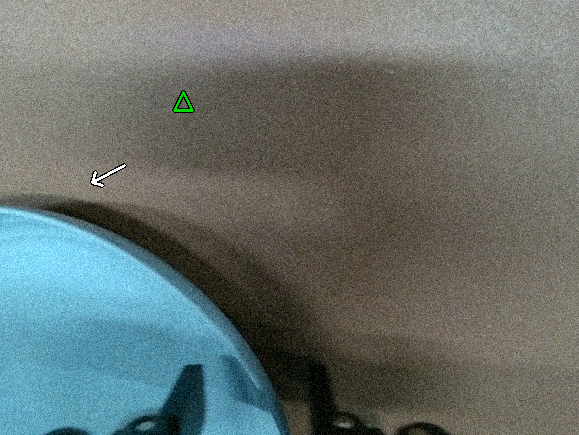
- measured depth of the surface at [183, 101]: 14 cm.
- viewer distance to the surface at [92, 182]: 16 cm.
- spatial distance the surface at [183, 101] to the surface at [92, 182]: 5 cm.
